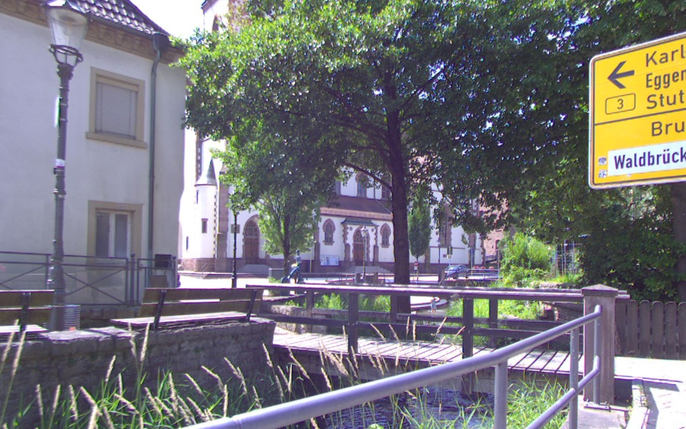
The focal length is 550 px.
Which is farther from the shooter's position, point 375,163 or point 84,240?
point 375,163

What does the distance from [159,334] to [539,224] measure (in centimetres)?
1685

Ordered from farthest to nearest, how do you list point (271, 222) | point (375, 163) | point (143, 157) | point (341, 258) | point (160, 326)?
point (341, 258), point (271, 222), point (375, 163), point (143, 157), point (160, 326)

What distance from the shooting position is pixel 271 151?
38.7 ft

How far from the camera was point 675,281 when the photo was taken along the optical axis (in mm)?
14387

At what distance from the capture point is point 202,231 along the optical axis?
5495cm

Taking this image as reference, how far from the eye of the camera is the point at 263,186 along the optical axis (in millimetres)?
16214

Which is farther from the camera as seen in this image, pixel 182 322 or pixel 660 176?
pixel 182 322

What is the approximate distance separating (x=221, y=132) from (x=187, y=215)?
47.2m

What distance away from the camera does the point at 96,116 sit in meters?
13.0

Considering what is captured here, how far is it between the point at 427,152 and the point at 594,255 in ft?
19.0

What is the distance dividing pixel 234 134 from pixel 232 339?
1077cm

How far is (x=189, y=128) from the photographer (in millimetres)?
14568

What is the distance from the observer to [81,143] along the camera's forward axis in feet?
41.2

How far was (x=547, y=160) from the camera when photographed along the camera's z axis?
678 inches

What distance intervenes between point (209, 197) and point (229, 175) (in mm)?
38668

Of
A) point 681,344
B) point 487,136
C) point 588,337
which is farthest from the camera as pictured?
point 487,136

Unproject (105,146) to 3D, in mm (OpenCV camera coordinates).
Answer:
(-5528, -1519, 12944)

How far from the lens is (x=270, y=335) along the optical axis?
28.3 feet

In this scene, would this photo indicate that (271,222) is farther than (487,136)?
Yes

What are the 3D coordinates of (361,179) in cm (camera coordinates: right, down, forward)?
(65, -117, 1946)

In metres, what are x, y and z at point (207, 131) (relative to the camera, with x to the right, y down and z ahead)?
(-3.56, -2.08, 14.64)

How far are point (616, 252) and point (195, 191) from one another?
49121 millimetres
